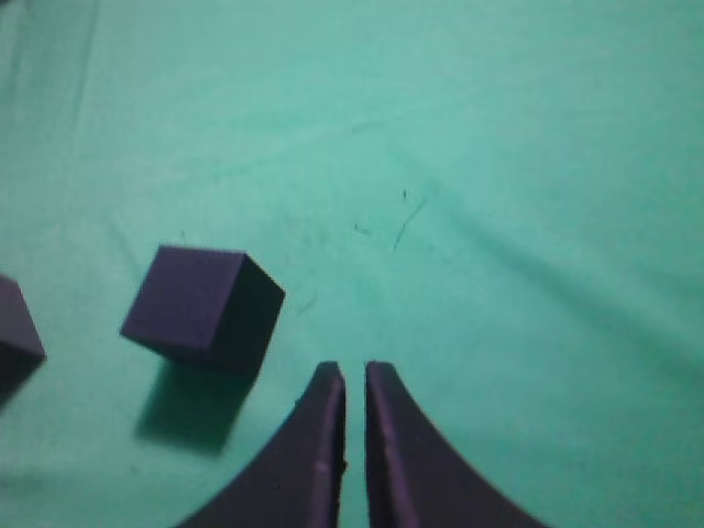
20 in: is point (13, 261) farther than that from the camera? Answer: no
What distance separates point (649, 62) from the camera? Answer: 12.5 in
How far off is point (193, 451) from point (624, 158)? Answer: 10.8 in
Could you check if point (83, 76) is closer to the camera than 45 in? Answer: yes
